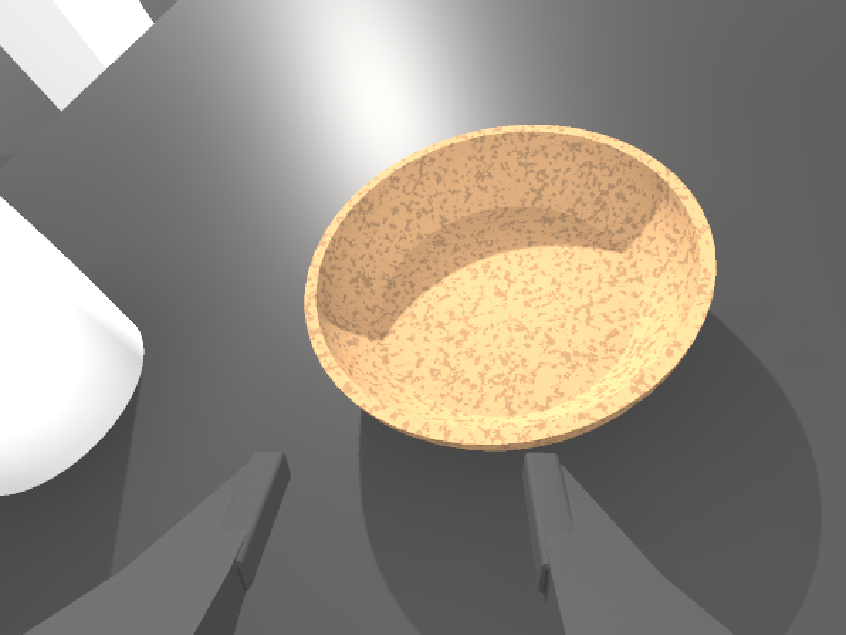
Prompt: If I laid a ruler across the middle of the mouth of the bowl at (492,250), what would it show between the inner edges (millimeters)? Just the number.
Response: 101

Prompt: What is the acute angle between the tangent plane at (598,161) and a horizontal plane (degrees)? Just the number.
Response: 74

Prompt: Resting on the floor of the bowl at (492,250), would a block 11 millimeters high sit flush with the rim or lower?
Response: yep

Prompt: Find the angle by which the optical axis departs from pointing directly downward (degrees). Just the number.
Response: 38

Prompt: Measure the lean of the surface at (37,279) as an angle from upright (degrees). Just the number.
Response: 4

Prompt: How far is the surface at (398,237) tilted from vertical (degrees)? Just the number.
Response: 43

